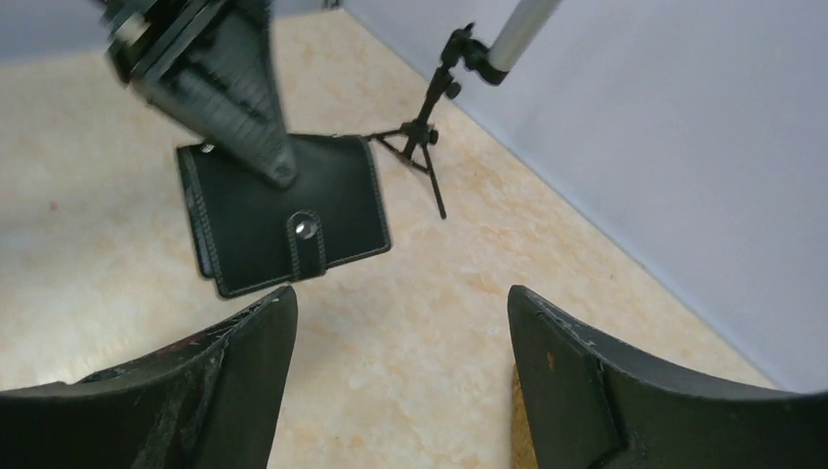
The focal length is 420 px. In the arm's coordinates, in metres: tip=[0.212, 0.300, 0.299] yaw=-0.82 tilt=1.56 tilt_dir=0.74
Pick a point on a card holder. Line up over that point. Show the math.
Card holder: pixel (274, 234)
Going straight down, the gripper lands at: (301, 464)
Error right in the picture ~ -0.053 m
Error up in the picture ~ 0.068 m
Picture right, in the arm's axes = (cos(yaw), sin(yaw)) = (cos(-0.82), sin(-0.82)) = (0.682, -0.731)
Picture up, in the arm's axes = (-sin(yaw), cos(yaw)) = (0.731, 0.682)
Move = error right * picture right + error up * picture up = -0.053 * (0.682, -0.731) + 0.068 * (0.731, 0.682) = (0.014, 0.085) m
Target = tip + move = (0.212, 0.300) + (0.014, 0.085) = (0.226, 0.385) m
Length of the move = sqrt(0.014**2 + 0.085**2) = 0.086 m
Lined up already (within 0.02 m)? 0.086 >= 0.02, so no
